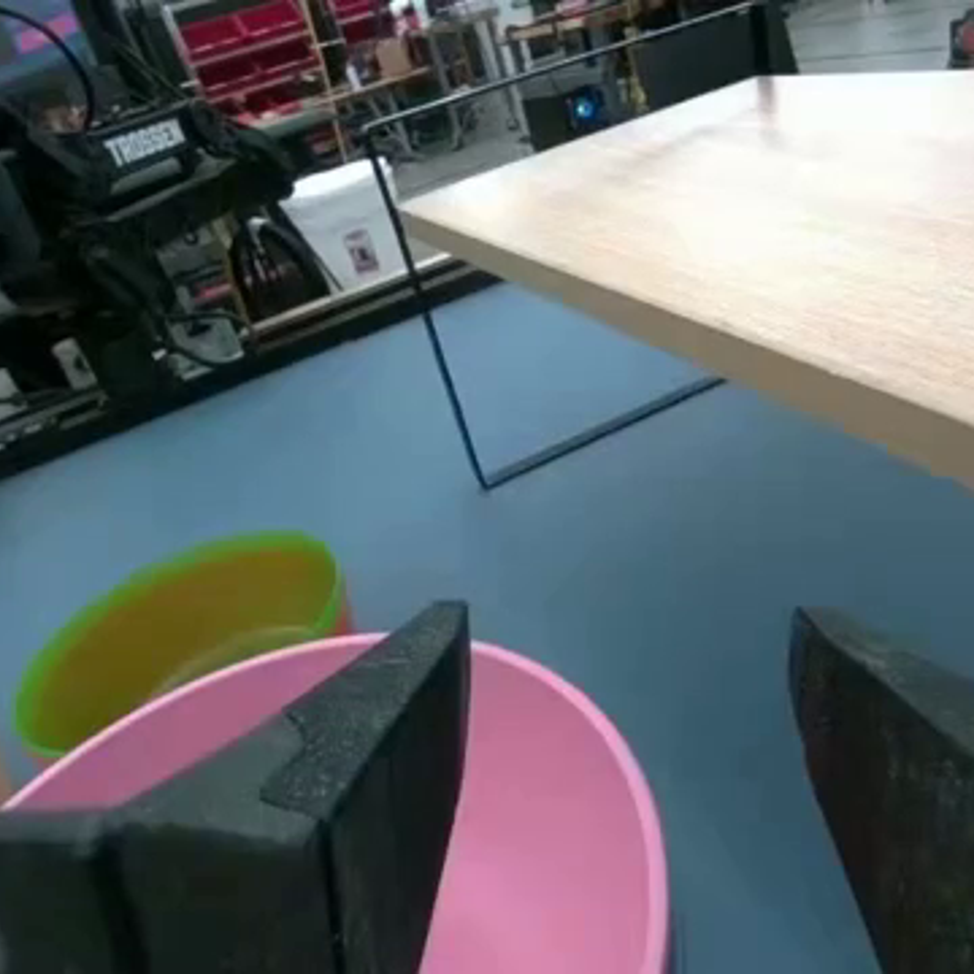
Is the magenta bowl at column 550, row 907 beyond where the jaws end up after a 50 mm advance along their pointing direction?
(1) Yes
(2) No
Answer: 1
Relative to the gripper, how far over to the left or right is the magenta bowl at column 550, row 907?
Answer: left 9 mm
